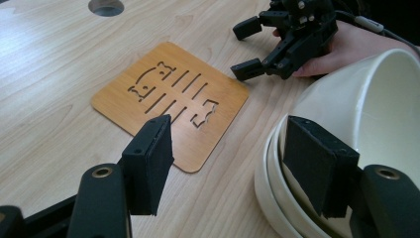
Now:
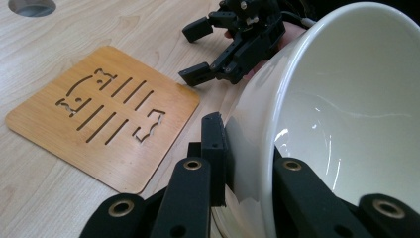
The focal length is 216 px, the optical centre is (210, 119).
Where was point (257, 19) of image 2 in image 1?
[312, 18]
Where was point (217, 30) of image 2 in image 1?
[265, 29]
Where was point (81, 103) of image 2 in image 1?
[147, 91]
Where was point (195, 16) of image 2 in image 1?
[243, 16]
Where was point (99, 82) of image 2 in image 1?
[161, 73]
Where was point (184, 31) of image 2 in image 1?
[235, 29]
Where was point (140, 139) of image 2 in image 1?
[196, 125]
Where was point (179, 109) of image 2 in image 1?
[231, 101]
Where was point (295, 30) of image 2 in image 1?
[347, 28]
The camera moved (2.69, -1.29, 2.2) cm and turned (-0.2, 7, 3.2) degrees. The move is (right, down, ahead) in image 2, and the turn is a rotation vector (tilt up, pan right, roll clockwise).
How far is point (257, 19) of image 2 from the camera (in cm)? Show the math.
Match in image 1: (312, 18)
Lens distortion: small
Without the rotation = (312, 18) rotated by (0.2, -7, -3.2) degrees = (276, 17)
Disparity in x = 276 - 257 = 19 px
Pixels from centre = 276 - 210 = 66 px
Depth = (focal length * move right - pixels from centre * move ahead) / disparity = (216 * 2.69 - 66 * 2.2) / 19 = (581.04 - 145.2) / 19 = 435.84 / 19 = 22.9 cm
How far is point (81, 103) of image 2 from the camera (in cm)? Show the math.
Match in image 1: (147, 91)
Lens distortion: small
Without the rotation = (147, 91) rotated by (0.2, -7, -3.2) degrees = (116, 93)
Disparity in x = 116 - 81 = 35 px
Pixels from centre = 116 - 210 = -94 px
Depth = (focal length * move right - pixels from centre * move ahead) / disparity = (216 * 2.69 - (-94) * 2.2) / 35 = (581.04 - (-206.8)) / 35 = 787.84 / 35 = 22.5 cm
